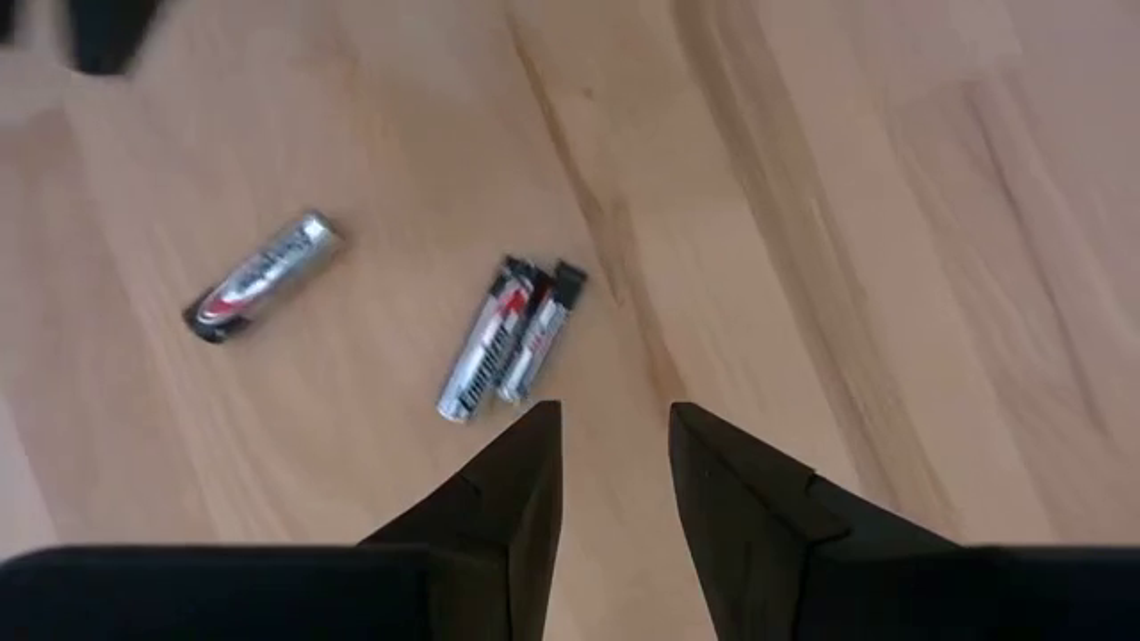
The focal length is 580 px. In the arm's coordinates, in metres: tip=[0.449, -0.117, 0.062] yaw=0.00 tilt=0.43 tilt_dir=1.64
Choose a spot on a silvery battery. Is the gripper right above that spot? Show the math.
Silvery battery: pixel (560, 296)
Where the gripper would land: (617, 407)
Gap right in the picture ~ -0.016 m
Gap up in the picture ~ 0.033 m
Picture right, in the arm's axes = (cos(yaw), sin(yaw)) = (cos(0.00), sin(0.00)) = (1.000, 0.000)
Picture up, in the arm's axes = (-sin(yaw), cos(yaw)) = (0.000, 1.000)
Move = gap right * picture right + gap up * picture up = -0.016 * (1.000, 0.000) + 0.033 * (0.000, 1.000) = (-0.016, 0.033) m
Target = tip + move = (0.449, -0.117) + (-0.016, 0.033) = (0.433, -0.084) m
Distance to move = sqrt((-0.016)**2 + 0.033**2) = 0.037 m
Lined up (within 0.02 m)? 0.037 >= 0.02, so no
